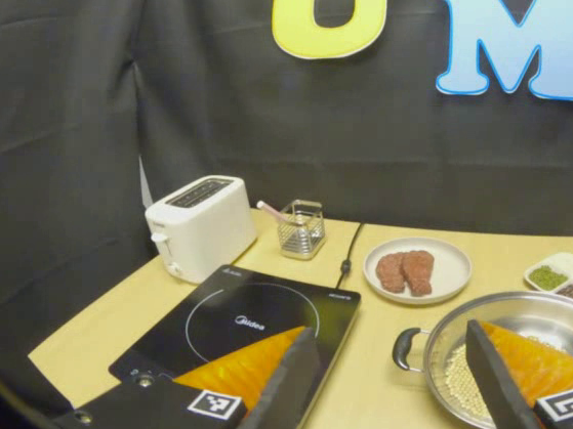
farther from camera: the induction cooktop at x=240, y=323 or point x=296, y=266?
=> It's point x=296, y=266.
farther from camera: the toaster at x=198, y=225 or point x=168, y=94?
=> It's point x=168, y=94.
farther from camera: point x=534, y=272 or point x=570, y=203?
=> It's point x=570, y=203.
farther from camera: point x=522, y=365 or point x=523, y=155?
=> It's point x=523, y=155.
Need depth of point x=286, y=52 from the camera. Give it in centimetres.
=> Point x=286, y=52 sits about 76.3 cm away.
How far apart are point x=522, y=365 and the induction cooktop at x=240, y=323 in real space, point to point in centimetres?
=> They're about 45.6 cm apart.
